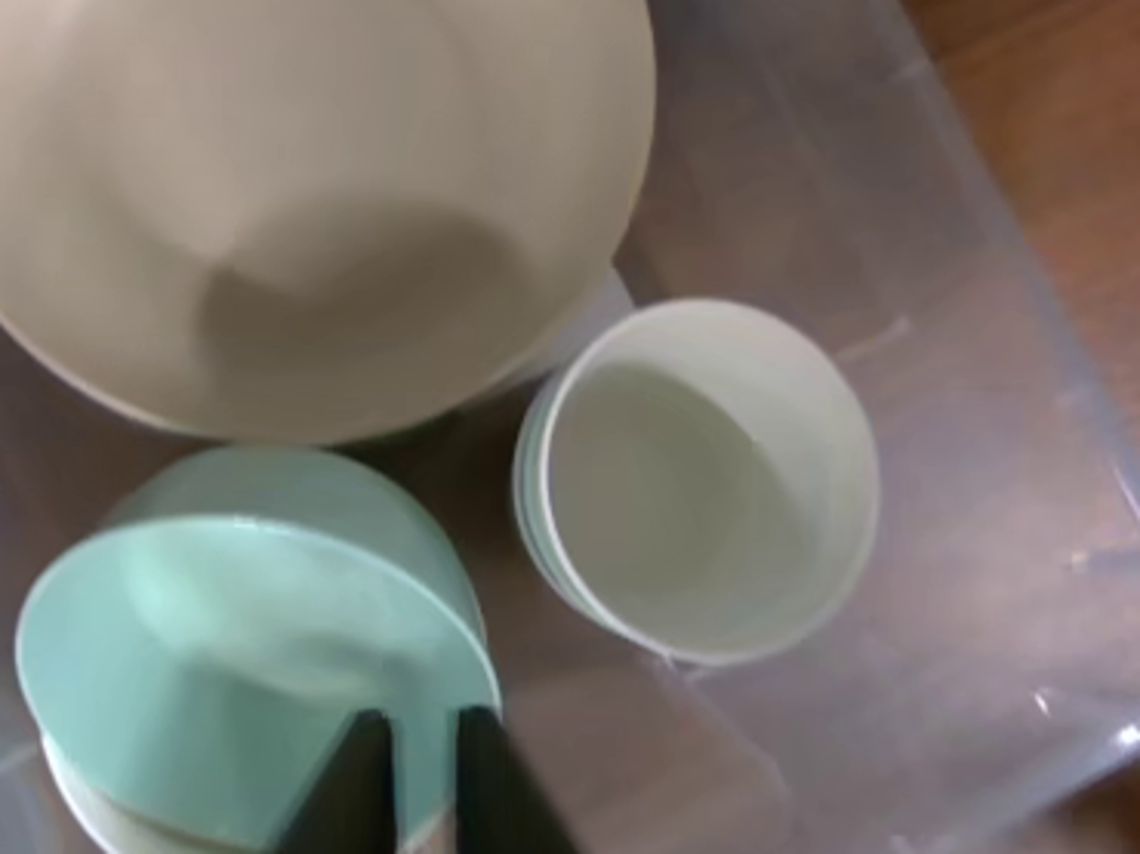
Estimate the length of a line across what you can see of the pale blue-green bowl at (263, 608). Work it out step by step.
Actual span ≈ 11.3 cm
Opposite edges: (16, 647), (482, 647)
Apparent span = 482 - 16 = 466 px
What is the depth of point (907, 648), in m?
0.348
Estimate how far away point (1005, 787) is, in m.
0.346
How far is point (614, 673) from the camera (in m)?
0.338
